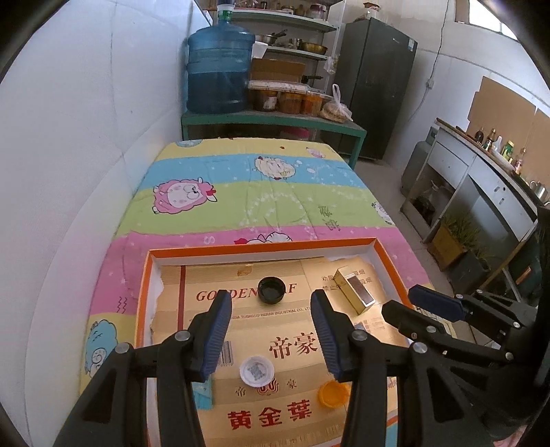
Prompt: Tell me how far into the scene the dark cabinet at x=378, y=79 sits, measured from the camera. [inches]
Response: 50 inches

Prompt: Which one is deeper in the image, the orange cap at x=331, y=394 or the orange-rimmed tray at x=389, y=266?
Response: The orange-rimmed tray

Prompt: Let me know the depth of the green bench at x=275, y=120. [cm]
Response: 75 centimeters

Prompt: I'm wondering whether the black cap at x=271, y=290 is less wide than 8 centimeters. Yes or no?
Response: Yes

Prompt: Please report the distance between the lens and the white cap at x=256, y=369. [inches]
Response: 6 inches

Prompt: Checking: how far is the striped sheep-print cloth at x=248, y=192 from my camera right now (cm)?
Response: 36 centimeters

